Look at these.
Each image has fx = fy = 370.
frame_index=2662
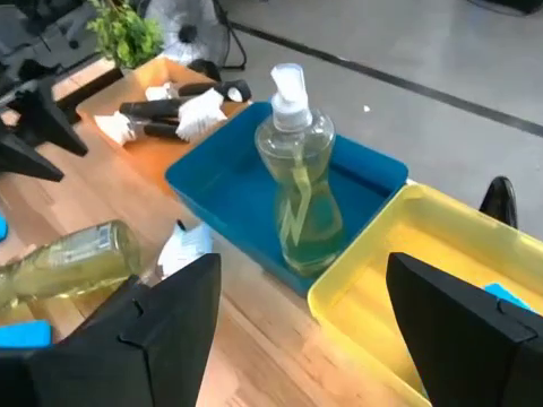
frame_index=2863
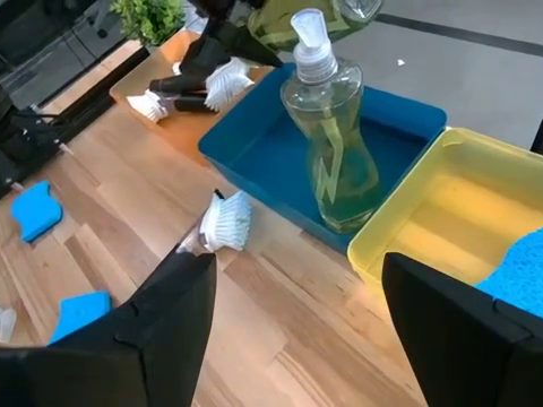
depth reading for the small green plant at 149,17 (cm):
63.7
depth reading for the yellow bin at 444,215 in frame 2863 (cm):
39.4
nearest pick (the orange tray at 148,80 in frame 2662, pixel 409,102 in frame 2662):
orange tray at 148,80 in frame 2662
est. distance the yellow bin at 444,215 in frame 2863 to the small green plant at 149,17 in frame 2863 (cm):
57.9
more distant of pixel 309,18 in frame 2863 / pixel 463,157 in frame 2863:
pixel 463,157 in frame 2863
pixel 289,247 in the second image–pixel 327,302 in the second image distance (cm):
8.1
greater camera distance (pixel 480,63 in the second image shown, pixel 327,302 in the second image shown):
pixel 480,63 in the second image shown
